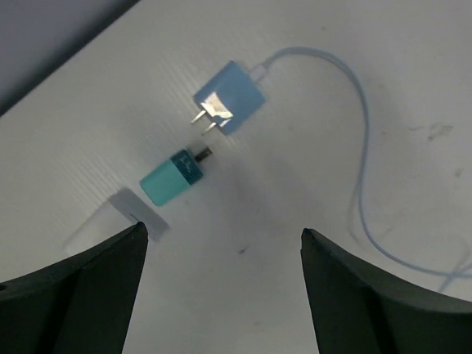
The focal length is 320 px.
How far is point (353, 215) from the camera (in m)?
0.307
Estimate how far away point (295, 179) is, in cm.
29.4
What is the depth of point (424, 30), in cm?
27.9
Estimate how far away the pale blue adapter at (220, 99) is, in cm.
24.3
